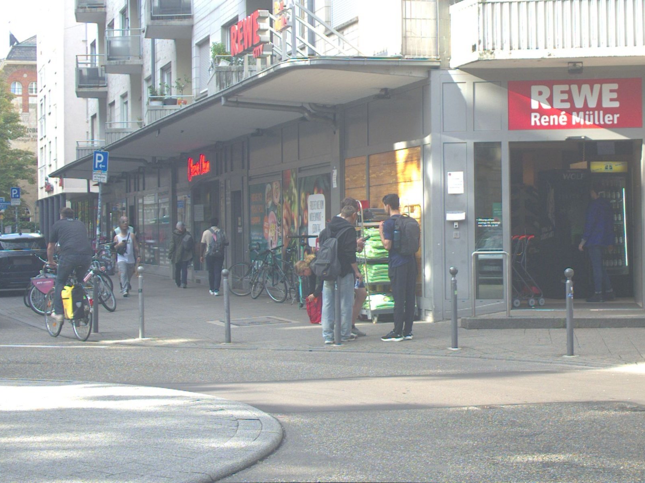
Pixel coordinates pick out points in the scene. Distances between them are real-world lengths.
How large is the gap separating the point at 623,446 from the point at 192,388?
4.64 meters

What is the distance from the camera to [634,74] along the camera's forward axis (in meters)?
18.6

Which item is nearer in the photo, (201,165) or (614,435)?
(614,435)

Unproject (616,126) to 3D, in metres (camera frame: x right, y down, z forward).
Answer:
(3.99, -1.55, 18.68)

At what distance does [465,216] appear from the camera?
18996 mm

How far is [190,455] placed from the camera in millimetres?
8338

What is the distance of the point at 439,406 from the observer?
11089 mm

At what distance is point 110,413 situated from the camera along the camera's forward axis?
33.6ft

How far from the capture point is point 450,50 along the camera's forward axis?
19069 millimetres

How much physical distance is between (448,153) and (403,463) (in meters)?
10.9

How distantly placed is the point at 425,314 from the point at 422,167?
3496mm

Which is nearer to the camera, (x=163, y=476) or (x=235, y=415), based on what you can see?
(x=163, y=476)

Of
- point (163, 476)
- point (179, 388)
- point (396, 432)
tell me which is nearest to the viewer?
point (163, 476)

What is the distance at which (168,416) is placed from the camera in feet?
32.9

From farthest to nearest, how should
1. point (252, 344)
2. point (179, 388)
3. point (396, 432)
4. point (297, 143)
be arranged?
point (297, 143) > point (252, 344) > point (179, 388) > point (396, 432)

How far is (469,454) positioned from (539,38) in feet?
33.8

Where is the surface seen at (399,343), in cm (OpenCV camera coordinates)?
(95, 124, 1694)

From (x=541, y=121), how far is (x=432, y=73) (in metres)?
1.62

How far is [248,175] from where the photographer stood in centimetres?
3111

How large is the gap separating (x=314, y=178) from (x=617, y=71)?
8.22 metres

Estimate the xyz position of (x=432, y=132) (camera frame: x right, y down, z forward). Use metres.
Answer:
(1.56, -1.53, 19.52)

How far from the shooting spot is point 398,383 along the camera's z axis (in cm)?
1278
